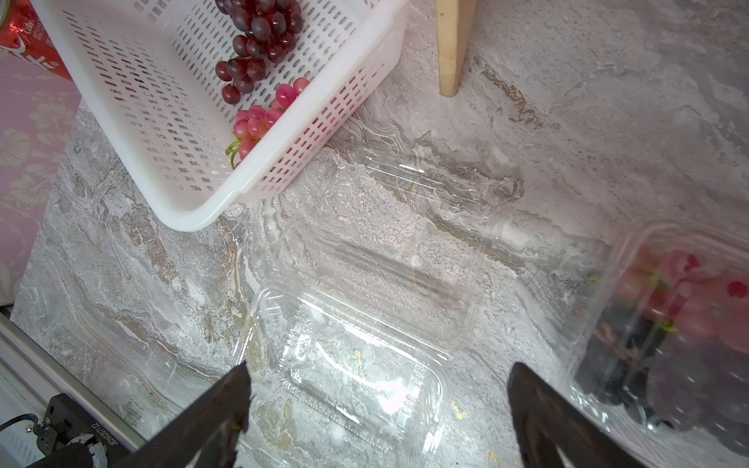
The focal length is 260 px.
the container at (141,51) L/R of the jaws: left
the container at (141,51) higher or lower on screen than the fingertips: higher
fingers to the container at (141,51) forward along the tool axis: 30 cm
